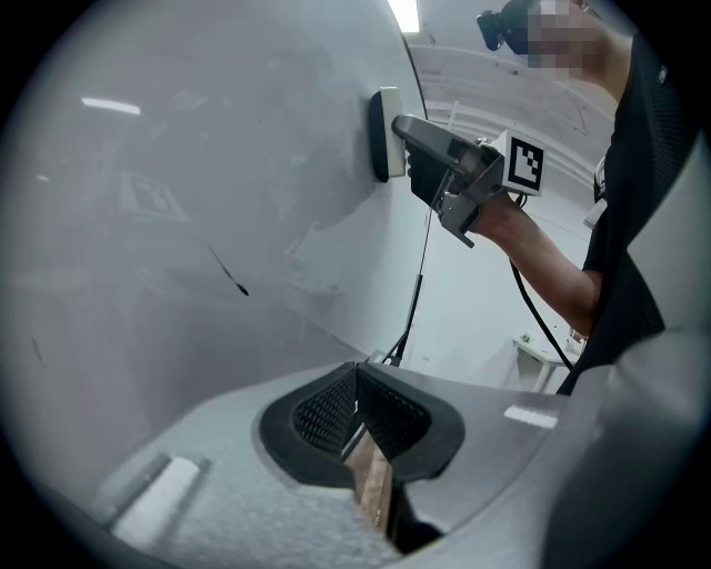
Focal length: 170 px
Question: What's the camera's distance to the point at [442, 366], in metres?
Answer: about 1.617m

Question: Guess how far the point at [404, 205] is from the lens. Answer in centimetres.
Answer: about 37.2cm

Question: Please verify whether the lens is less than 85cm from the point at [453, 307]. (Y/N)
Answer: N

